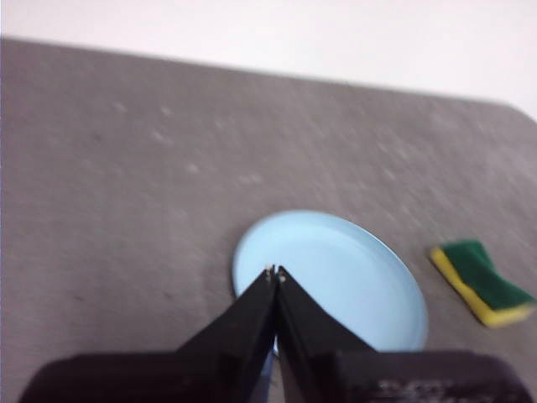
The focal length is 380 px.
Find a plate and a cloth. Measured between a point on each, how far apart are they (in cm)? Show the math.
Plate: pixel (336, 281), depth ≈ 41.4 cm
Cloth: pixel (482, 281), depth ≈ 43.9 cm
Offset across the image ≈ 17.2 cm
Depth offset = 43.9 − 41.4 = 2.5 cm
Distance = √(offset across the image² + depth offset²) = √(17.2² + 2.5²) = 17.4 cm
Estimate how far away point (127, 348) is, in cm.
30.8
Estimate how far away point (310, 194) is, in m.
0.53
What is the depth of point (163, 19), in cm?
67.2
